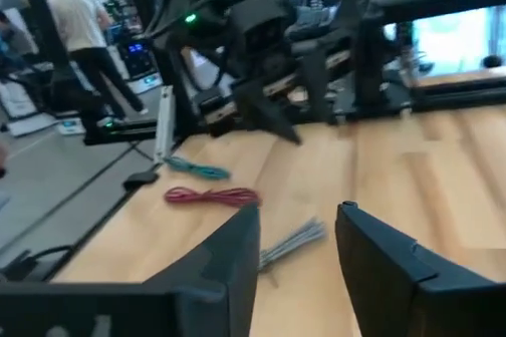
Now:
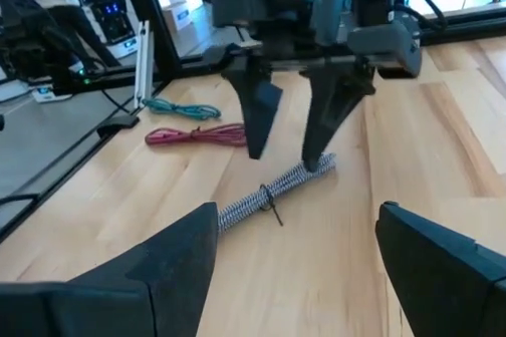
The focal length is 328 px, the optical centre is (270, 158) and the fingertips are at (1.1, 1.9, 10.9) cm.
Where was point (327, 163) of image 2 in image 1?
[319, 233]
